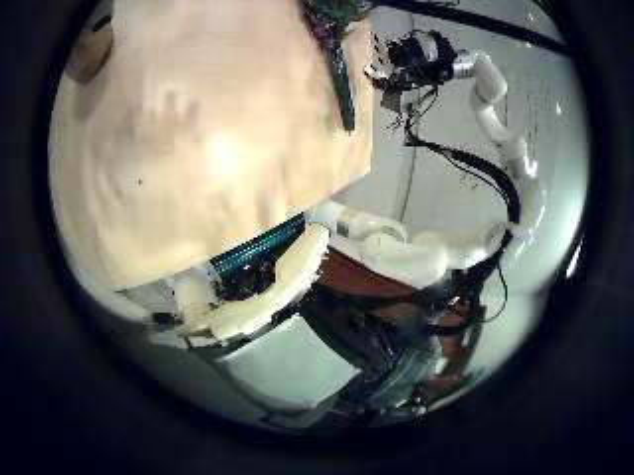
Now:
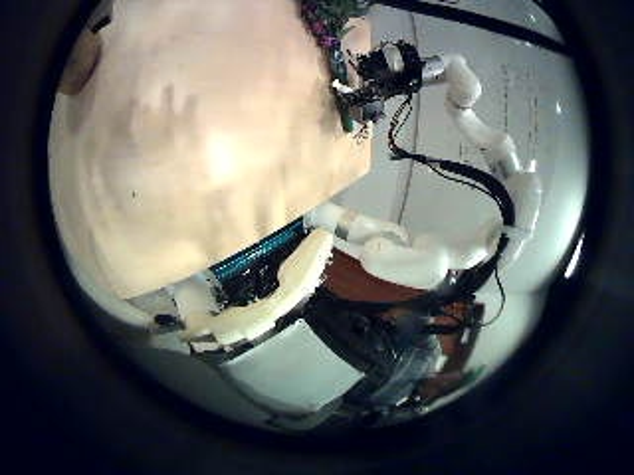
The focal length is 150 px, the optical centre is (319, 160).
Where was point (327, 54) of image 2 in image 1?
[329, 56]
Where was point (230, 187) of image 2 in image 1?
[231, 182]
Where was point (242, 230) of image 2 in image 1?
[243, 225]
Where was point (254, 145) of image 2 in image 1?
[256, 142]
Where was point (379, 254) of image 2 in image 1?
[378, 250]
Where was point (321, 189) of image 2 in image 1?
[322, 186]
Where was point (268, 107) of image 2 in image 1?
[269, 107]
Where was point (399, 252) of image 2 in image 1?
[399, 248]
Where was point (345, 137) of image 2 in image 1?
[347, 137]
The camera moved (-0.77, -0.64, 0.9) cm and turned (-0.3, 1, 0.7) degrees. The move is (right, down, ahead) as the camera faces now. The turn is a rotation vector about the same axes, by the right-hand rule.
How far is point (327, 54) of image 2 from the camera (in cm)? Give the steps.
Match in image 1: (329, 56)
Lens distortion: too large to triangulate
Depth by eye: about 39.7 cm
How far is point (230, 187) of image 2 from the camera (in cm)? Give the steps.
Match in image 1: (231, 182)
Lens distortion: too large to triangulate
Depth by eye: about 26.6 cm
